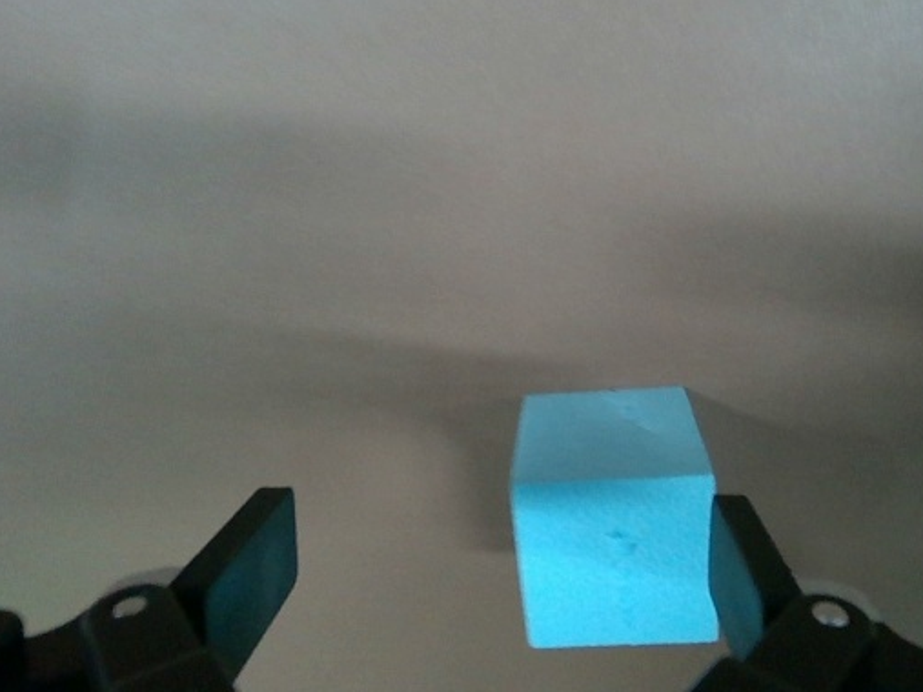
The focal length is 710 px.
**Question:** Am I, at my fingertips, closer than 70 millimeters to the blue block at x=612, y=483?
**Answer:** Yes.

